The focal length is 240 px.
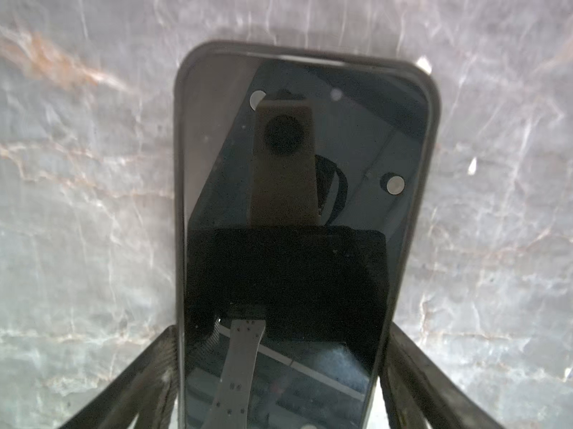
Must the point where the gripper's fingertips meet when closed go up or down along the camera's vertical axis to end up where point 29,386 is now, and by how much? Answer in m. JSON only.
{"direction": "down", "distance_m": 0.019}

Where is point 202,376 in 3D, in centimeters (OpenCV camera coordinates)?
(-3.1, 5.5, 8.9)

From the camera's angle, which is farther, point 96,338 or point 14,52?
point 96,338

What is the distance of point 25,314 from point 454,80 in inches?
6.59

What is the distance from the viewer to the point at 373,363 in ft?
0.297

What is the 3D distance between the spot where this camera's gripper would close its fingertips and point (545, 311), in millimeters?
105

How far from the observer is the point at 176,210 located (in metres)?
0.078

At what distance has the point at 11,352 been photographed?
3.68 inches

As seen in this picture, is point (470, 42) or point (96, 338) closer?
point (470, 42)

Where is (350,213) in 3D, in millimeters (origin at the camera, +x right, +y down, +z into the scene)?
(21, 0, 78)

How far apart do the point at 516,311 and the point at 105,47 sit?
16.7 cm

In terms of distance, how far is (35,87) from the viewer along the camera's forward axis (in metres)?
0.068

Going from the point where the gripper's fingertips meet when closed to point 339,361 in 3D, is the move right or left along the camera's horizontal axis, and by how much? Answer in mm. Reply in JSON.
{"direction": "right", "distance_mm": 22}

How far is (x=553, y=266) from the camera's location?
0.093 meters

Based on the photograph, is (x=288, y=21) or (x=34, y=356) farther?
(x=34, y=356)

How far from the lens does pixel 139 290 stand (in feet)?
0.290

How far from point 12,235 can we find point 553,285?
197 millimetres

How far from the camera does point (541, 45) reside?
72mm

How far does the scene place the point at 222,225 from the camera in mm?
77

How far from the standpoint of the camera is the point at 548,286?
0.095 metres

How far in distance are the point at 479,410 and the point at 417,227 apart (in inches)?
1.86

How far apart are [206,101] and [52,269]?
80 millimetres

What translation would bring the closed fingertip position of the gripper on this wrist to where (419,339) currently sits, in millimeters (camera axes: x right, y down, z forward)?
(56, 0, 3)

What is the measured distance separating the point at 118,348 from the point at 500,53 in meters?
0.162

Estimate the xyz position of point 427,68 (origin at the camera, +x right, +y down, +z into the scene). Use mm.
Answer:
(42, -42, 72)
